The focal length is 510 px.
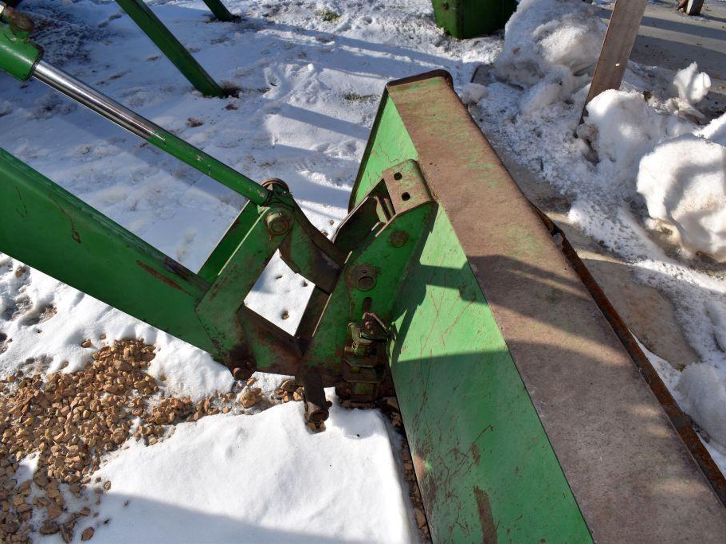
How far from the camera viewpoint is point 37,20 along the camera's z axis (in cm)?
582

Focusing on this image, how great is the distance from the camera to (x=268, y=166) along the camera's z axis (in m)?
3.80

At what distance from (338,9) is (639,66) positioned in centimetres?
332

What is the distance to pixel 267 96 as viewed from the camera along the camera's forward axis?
4.56 metres

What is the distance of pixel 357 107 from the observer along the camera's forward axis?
14.7ft

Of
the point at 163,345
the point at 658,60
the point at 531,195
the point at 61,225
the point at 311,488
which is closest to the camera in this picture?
the point at 61,225

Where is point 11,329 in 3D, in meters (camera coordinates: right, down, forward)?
(-1.89, 0.31, 2.77)

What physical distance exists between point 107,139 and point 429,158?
3.24 metres

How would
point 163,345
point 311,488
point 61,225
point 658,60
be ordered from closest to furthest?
point 61,225
point 311,488
point 163,345
point 658,60

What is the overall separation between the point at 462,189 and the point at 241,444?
141cm

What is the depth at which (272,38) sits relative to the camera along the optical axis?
537 cm

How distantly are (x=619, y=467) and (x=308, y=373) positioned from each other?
1.23m

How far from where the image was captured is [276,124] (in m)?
4.23

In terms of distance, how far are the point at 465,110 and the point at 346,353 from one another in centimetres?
111

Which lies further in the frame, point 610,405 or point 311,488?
point 311,488

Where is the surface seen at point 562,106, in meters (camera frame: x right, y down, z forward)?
(1.68, -1.39, 4.26)

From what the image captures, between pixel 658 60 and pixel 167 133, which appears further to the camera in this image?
pixel 658 60

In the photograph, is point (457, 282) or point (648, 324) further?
point (648, 324)

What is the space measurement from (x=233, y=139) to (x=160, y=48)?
1.10 metres

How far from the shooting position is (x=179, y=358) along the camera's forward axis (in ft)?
8.40

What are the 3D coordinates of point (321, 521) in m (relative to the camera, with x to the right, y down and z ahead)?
(-0.16, 0.95, 1.95)

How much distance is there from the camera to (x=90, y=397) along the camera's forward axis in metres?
2.39

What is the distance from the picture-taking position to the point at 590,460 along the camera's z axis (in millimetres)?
1055
